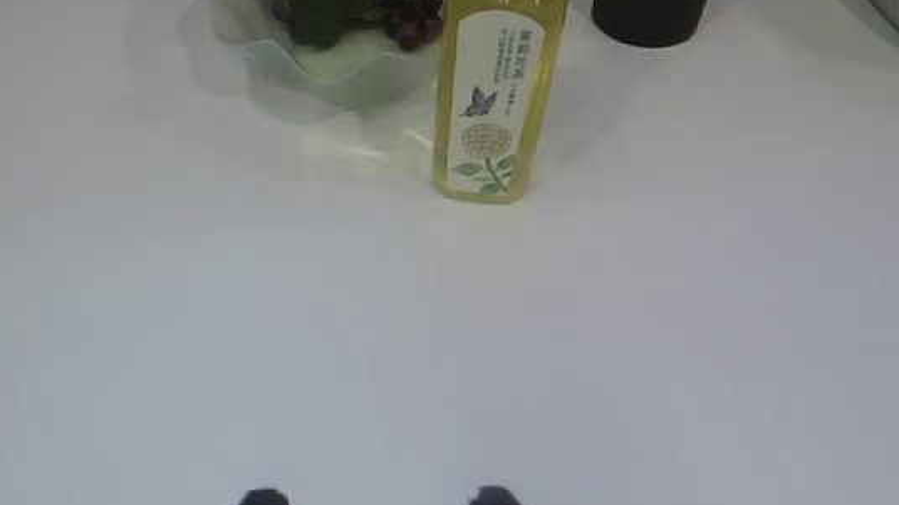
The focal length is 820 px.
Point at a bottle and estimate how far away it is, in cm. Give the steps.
Position in the image: (505, 15)
Opposite edges: (441, 71), (550, 80)
Apparent size = sqrt((550 - 441)^2 + (80 - 71)^2) = 109 px
Physical size ≈ 5.8 cm
Distance = focal length * physical size / apparent size = 820 * 5.8 / 109 = 43.6 cm
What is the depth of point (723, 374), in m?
0.427
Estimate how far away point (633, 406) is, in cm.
41.5
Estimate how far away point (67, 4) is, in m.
0.644
